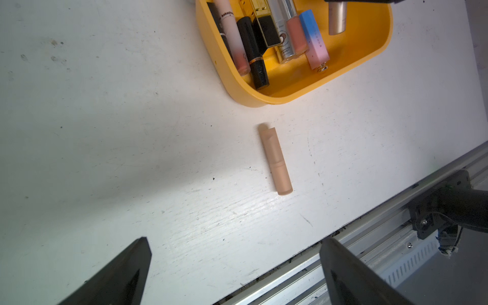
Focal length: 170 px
[request] A person stands in front of the camera, facing it. Which of their hands, right or left, is farther from the shallow orange-yellow plastic storage box near (354, 46)?
[reply] right
[request] To drag the shallow orange-yellow plastic storage box near (354, 46) toward the centre of the photo, which way should it be pulled, right or left?
[reply] left
